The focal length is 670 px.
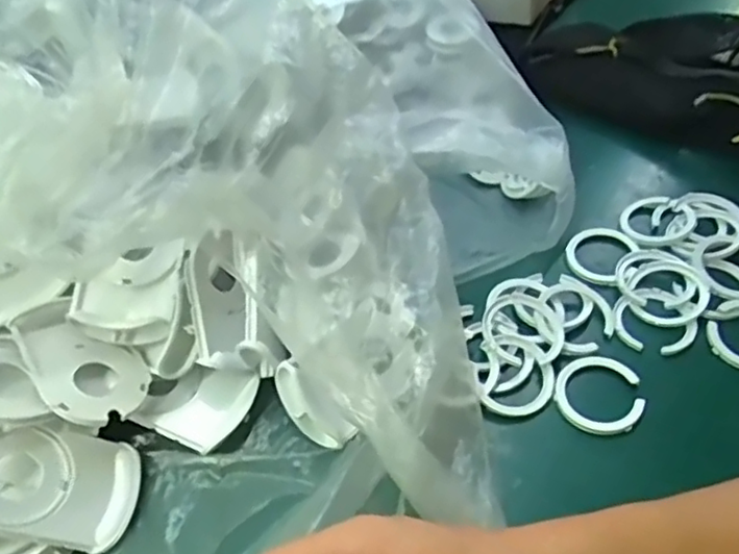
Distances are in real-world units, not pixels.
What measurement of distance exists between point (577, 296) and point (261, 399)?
21.7 cm

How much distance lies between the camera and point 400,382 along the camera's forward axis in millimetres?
402

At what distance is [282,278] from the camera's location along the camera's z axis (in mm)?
381

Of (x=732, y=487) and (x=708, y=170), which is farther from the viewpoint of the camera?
(x=708, y=170)

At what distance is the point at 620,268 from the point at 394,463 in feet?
0.71

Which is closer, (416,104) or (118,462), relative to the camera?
(118,462)

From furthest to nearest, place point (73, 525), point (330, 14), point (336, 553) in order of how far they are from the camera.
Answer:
point (330, 14) → point (73, 525) → point (336, 553)

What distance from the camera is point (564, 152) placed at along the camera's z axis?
0.48 meters

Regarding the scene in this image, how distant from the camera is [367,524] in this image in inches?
11.27

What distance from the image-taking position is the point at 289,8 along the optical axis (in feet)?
1.34

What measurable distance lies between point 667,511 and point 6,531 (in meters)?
0.31

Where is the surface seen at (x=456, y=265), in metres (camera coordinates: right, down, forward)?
(0.062, -0.009, 0.471)

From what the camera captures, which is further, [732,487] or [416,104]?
[416,104]

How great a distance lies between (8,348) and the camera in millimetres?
372

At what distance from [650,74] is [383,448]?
396 millimetres

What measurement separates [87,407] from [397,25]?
1.337 feet

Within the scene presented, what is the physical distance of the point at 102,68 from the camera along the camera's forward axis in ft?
1.25

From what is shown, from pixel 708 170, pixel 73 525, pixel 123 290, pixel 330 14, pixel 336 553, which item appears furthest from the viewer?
pixel 330 14

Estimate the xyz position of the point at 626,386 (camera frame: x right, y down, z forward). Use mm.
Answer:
(154, 66, 390)

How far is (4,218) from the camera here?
30.5 centimetres

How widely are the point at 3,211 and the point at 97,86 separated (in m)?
0.10

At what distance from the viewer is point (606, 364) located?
399 mm

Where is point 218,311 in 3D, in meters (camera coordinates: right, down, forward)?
(-0.091, 0.021, 0.408)
